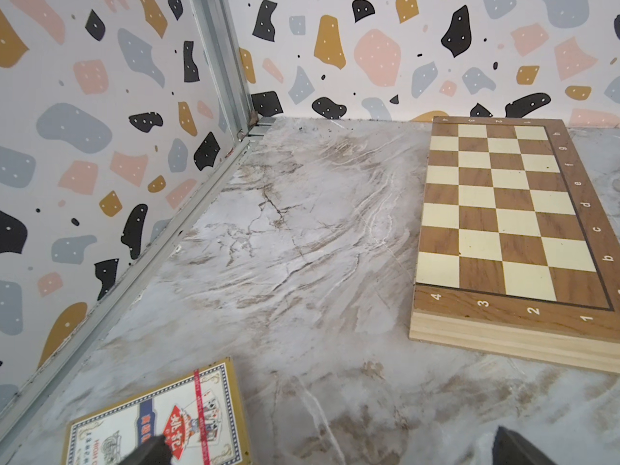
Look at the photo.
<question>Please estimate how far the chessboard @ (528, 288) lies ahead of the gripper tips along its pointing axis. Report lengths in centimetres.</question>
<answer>9.6</answer>
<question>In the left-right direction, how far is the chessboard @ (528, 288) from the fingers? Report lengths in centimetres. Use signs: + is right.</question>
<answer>10.9</answer>
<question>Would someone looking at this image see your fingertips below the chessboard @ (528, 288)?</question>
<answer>yes</answer>
